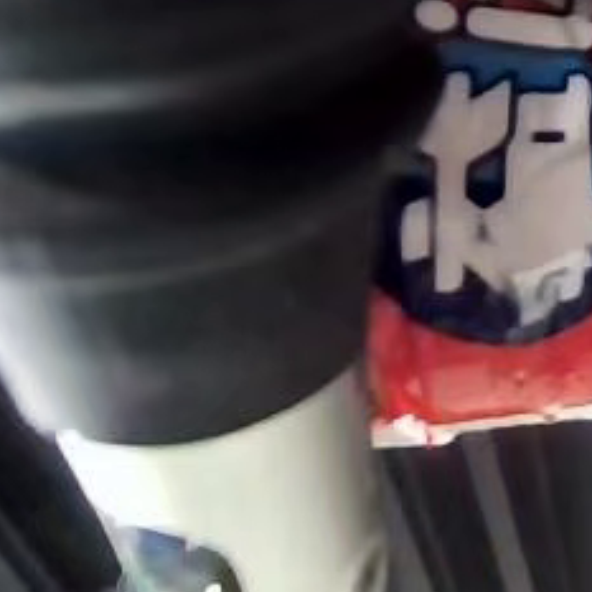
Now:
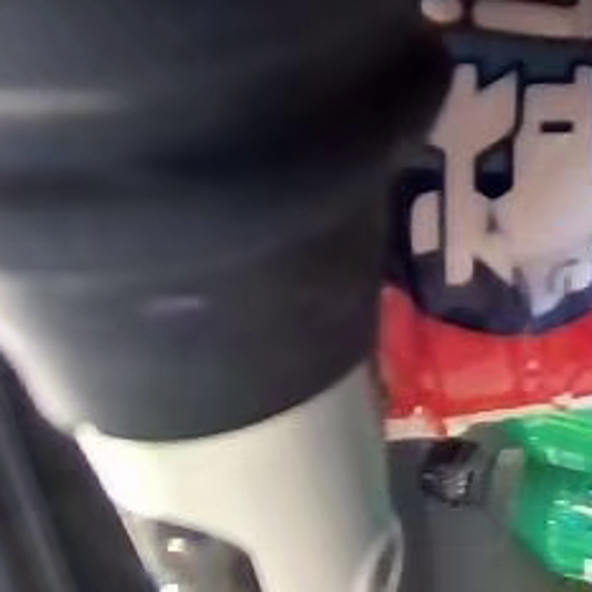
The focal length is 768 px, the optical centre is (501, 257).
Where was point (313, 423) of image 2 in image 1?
on the gripper
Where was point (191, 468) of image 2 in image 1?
on the gripper
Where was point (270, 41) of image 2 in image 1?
on the gripper
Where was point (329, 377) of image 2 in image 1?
on the gripper
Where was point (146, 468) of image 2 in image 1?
on the gripper
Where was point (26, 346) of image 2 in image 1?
on the gripper
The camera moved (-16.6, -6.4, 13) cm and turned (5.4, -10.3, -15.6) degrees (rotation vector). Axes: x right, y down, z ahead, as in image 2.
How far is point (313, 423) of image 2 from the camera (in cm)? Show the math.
Match in image 1: it moves with the camera, so can't triangulate
Depth ~ 7.2 cm
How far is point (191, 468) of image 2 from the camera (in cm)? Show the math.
Match in image 1: it moves with the camera, so can't triangulate
Depth ~ 7.0 cm
